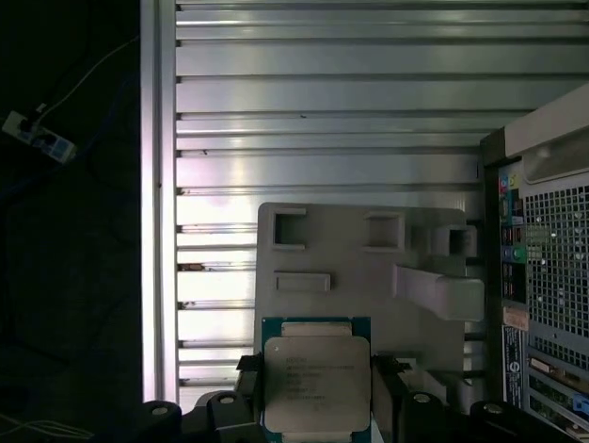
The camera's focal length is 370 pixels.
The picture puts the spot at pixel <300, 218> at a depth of 39 centimetres.
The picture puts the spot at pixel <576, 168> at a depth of 28 centimetres.
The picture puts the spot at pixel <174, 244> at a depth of 39 centimetres.
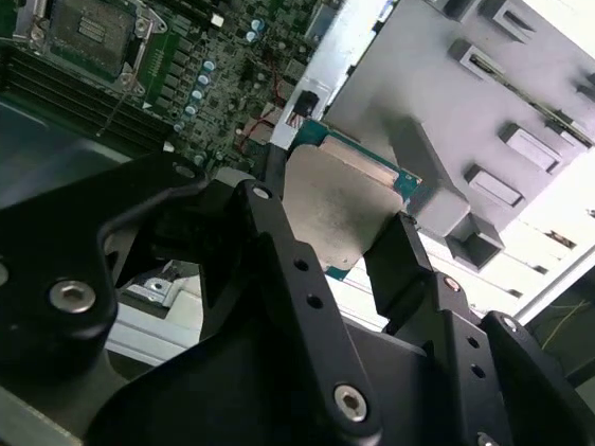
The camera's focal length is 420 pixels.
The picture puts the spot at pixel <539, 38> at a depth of 32 centimetres.
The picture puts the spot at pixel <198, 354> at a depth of 7 centimetres.
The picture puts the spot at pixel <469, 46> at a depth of 31 centimetres.
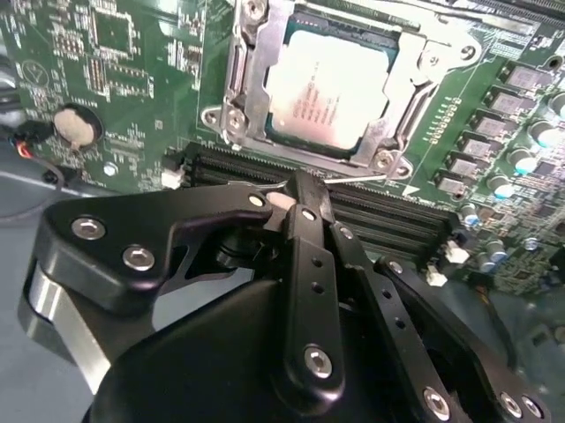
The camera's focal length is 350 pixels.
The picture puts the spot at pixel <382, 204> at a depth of 18 centimetres.
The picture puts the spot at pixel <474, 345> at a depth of 9 centimetres.
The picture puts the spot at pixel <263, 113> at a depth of 15 centimetres.
